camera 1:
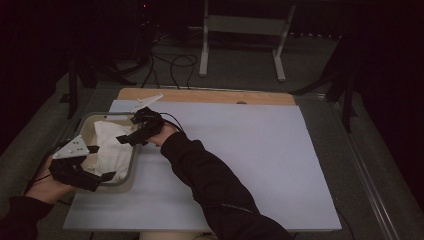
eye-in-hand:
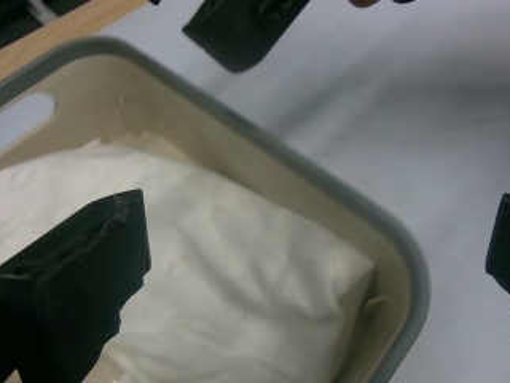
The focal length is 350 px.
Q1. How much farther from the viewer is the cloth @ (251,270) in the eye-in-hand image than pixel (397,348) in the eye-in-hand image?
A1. About 7.8 centimetres.

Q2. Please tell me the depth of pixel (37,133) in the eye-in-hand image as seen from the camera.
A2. About 26.0 centimetres.

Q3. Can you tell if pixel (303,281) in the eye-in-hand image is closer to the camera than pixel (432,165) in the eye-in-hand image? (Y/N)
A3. Y.

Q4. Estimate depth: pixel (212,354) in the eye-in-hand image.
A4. About 19.8 centimetres.

